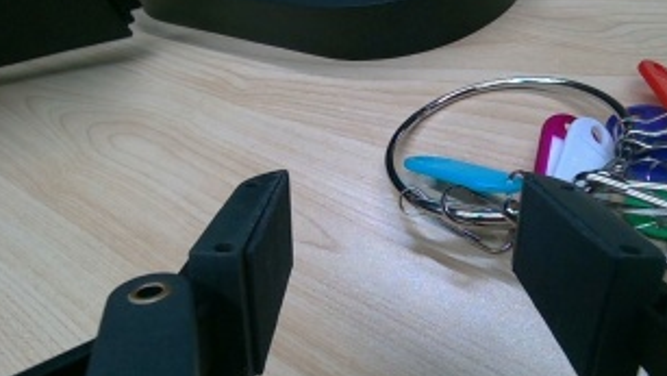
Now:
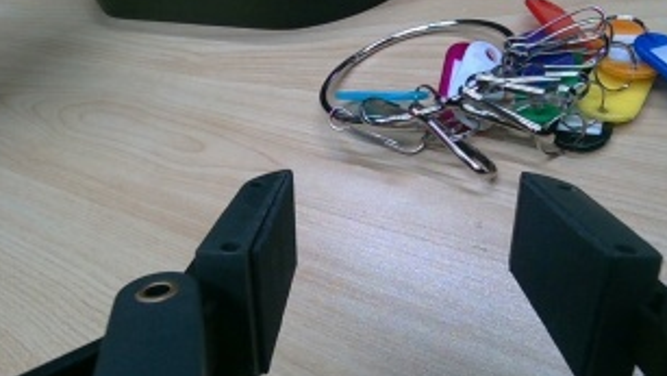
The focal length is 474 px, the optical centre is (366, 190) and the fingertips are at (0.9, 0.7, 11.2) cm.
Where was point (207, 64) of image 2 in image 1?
[253, 91]
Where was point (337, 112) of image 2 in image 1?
[410, 192]
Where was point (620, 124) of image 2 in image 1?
out of view
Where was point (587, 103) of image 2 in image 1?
out of view
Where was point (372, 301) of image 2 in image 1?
out of view
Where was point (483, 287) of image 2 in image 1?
out of view
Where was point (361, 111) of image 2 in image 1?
[441, 199]
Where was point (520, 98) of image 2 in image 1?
[641, 206]
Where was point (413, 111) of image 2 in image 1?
[508, 211]
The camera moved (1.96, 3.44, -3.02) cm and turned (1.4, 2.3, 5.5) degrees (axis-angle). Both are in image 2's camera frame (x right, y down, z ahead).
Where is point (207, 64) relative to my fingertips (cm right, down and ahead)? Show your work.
Match in image 1: (253, 91)
Lens distortion: small
Without the rotation = (253, 91) rotated by (-1.4, -2.3, -5.5) degrees = (225, 114)
Parallax in y = 114 - 64 = 50 px
Pixels from centre = 114 - 190 = -76 px
Depth = (focal length · move down - pixels from centre · move ahead) / parallax = (474 · 3.44 - (-76) · (-3.02)) / 50 = (1630.56 - 229.52) / 50 = 1401.04 / 50 = 28.0 cm
Right of the camera = (x - centre x) · depth / focal length = (207 - 366) · 28.0 / 474 = -9.4 cm
Down from the camera = (y - centre y) · depth / focal length = (64 - 190) · 28.0 / 474 = -7.4 cm
Offset = (right, down, depth) - fingertips = (-9.4, -7.4, 28.0) - (0.9, 0.7, 11.2) = (-10.3, -8.1, 16.8) cm
Between the fingers? no
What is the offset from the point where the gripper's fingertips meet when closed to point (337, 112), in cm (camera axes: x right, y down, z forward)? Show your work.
Match in image 1: (410, 192)
Lens distortion: small
Without the rotation = (410, 192) rotated by (-1.4, -2.3, -5.5) degrees = (391, 200)
Parallax in y = 200 - 112 = 88 px
Pixels from centre = 200 - 190 = 10 px
Depth = (focal length · move down - pixels from centre · move ahead) / parallax = (474 · 3.44 - 10 · (-3.02)) / 88 = (1630.56 - (-30.2)) / 88 = 1660.76 / 88 = 18.9 cm
Right of the camera = (x - centre x) · depth / focal length = (337 - 366) · 18.9 / 474 = -1.2 cm
Down from the camera = (y - centre y) · depth / focal length = (112 - 190) · 18.9 / 474 = -3.1 cm
Offset = (right, down, depth) - fingertips = (-1.2, -3.1, 18.9) - (0.9, 0.7, 11.2) = (-2.1, -3.8, 7.7) cm
Between the fingers? no
